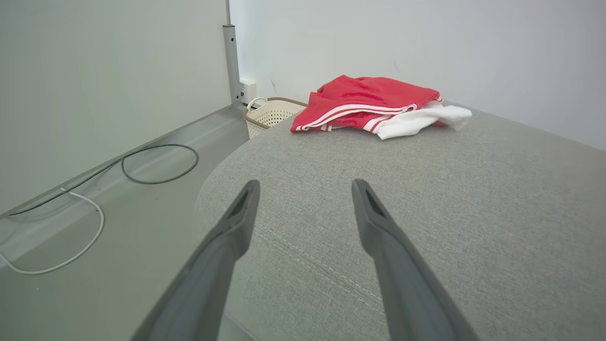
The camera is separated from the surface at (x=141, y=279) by 477 mm.
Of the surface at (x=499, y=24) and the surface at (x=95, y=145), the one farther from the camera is the surface at (x=95, y=145).
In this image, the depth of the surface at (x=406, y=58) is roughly 614 mm.
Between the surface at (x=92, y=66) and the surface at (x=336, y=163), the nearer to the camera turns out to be the surface at (x=336, y=163).
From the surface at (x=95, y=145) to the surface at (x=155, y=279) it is 400 mm.
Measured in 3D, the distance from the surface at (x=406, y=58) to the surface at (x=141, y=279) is 823 mm.
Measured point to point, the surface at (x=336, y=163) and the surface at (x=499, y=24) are 542 mm apart.
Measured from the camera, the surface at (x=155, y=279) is 479 mm away.
